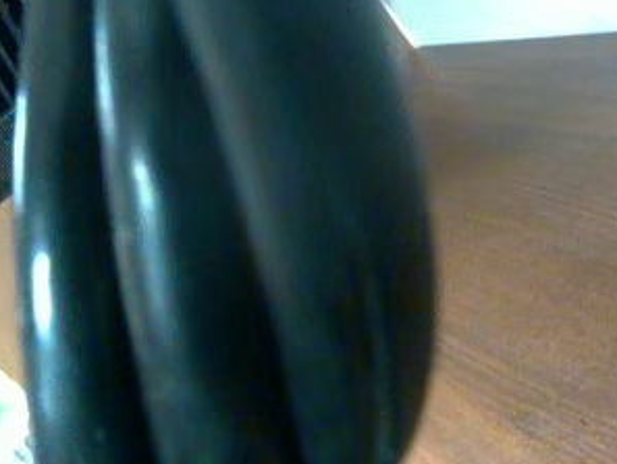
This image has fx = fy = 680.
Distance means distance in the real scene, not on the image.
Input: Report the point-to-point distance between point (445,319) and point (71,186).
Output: 58.9 centimetres.
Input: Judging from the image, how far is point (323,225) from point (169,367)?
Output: 2.0 centimetres.
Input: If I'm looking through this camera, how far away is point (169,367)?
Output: 6.5 centimetres.
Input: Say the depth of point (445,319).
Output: 62.8 centimetres.
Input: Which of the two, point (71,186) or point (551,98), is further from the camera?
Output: Point (551,98).
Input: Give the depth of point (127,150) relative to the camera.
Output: 6.2 centimetres.
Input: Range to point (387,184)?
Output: 6.6 centimetres.
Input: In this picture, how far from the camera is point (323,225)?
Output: 6.4 centimetres.
